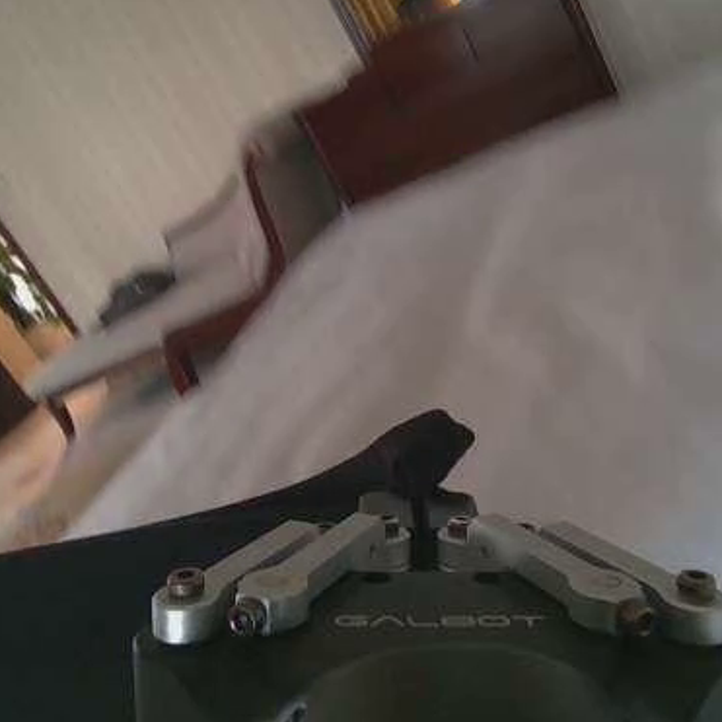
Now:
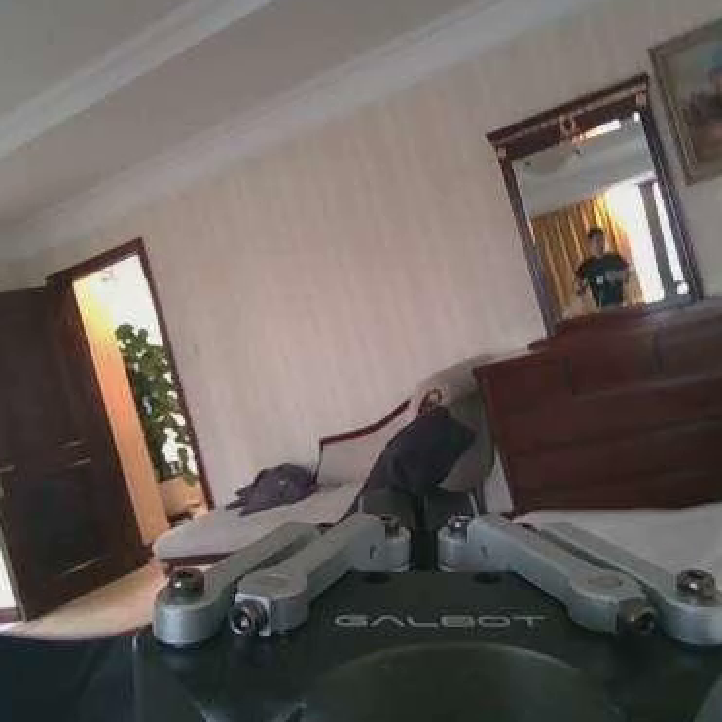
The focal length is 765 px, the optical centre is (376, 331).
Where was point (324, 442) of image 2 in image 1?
[169, 238]
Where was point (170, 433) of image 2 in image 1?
[16, 279]
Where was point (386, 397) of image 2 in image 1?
[219, 175]
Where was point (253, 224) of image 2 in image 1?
[17, 20]
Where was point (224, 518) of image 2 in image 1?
[94, 342]
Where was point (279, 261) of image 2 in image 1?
[60, 57]
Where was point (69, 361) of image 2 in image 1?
out of view
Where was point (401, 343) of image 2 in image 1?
[218, 114]
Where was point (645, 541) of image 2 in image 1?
[455, 196]
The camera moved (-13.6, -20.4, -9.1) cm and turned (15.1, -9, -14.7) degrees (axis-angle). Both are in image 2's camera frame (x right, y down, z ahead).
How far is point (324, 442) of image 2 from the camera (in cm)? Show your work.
In image 1: (169, 238)
Lens distortion: small
Without the rotation = (169, 238) rotated by (-15.1, 9, 14.7) degrees = (297, 406)
Shift in y = 406 - 442 = -36 px
Pixels from centre = 406 - 331 = 75 px
Depth = (focal length × move down - pixels from centre × move ahead) / shift = (765 × (-20.4) - 75 × (-9.1)) / (-36) = (-15606 - (-682.5)) / (-36) = -14923.5 / (-36) = 414.5 cm
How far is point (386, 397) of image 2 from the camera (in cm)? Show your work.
In image 1: (219, 175)
Lens distortion: small
Without the rotation = (219, 175) rotated by (-15.1, 9, 14.7) degrees = (360, 360)
Shift in y = 360 - 397 = -37 px
Pixels from centre = 360 - 331 = 29 px
Depth = (focal length × move down - pixels from centre × move ahead) / shift = (765 × (-20.4) - 29 × (-9.1)) / (-37) = (-15606 - (-263.9)) / (-37) = -15342.1 / (-37) = 414.7 cm
